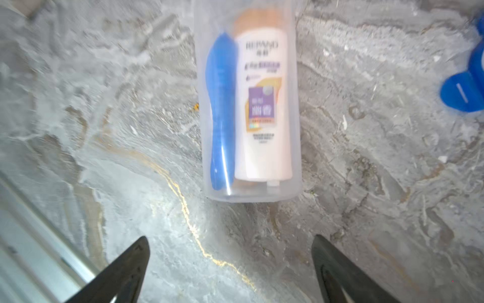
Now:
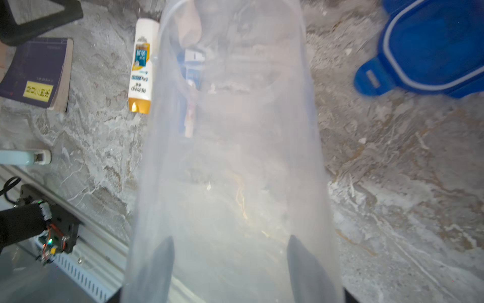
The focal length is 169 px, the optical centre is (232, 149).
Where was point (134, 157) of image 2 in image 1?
[122, 105]
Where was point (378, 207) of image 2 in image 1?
[455, 245]
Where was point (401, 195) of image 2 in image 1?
[482, 235]
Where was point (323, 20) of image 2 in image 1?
[412, 20]
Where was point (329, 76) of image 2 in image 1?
[412, 77]
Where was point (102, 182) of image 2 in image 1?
[52, 128]
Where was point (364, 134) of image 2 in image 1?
[446, 151]
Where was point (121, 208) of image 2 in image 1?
[70, 172]
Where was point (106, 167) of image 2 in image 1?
[68, 108]
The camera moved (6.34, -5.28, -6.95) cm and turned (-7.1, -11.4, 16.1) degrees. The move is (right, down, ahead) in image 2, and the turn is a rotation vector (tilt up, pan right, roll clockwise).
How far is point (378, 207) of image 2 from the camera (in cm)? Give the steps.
In image 1: (455, 245)
Lens distortion: small, but non-square pixels can throw off triangulation
Estimated depth ≈ 16.9 cm
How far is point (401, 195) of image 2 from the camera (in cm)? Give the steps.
In image 1: (482, 235)
Lens distortion: small, but non-square pixels can throw off triangulation
Estimated depth ≈ 16.3 cm
